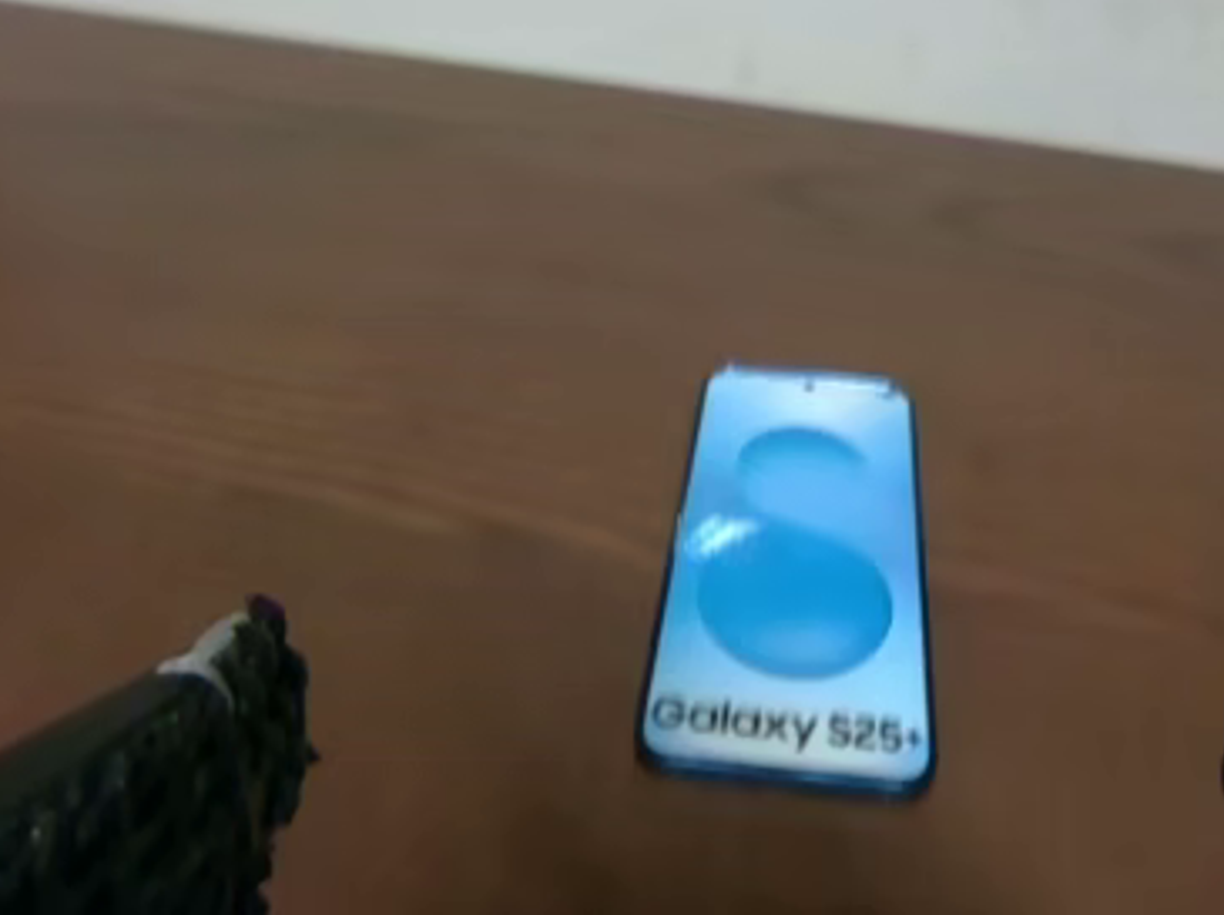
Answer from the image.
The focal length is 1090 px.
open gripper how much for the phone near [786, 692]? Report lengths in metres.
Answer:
0.074m
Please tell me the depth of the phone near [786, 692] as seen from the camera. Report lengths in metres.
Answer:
0.280m
